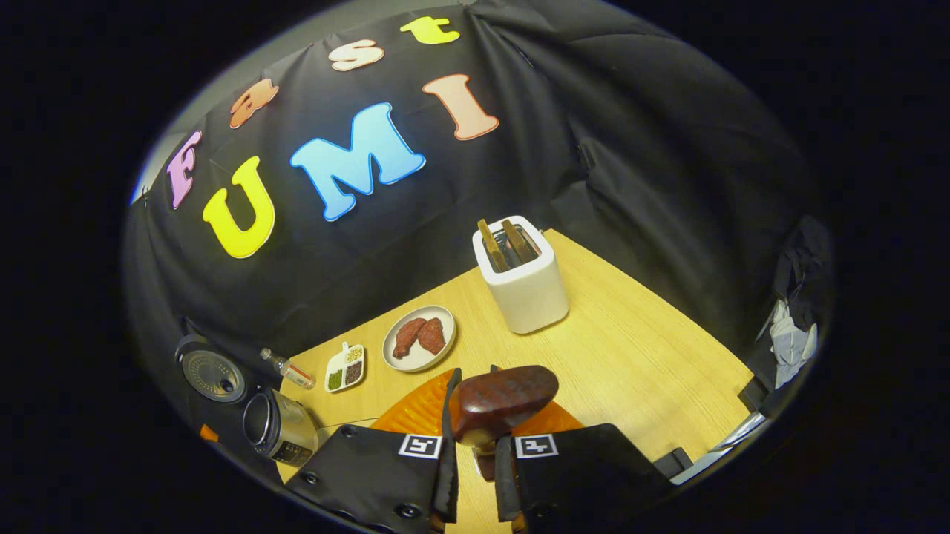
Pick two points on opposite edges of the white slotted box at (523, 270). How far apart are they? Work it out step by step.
Physical size ≈ 11.5 cm
Edge pixels: (487, 284), (556, 259)
Size in the image = sqrt((556 - 487)^2 + (284 - 259)^2) = 73 px
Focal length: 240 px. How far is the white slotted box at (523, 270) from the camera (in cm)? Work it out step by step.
Distance = focal length * physical size / size in the image = 240 * 11.5 / 73 = 37.8 cm
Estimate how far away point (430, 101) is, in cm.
56.6
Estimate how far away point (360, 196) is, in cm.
62.9
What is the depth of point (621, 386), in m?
0.267
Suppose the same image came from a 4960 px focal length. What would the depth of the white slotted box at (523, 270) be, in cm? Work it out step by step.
Distance = focal length * physical size / size in the image = 4960 * 11.5 / 73 = 781.4 cm
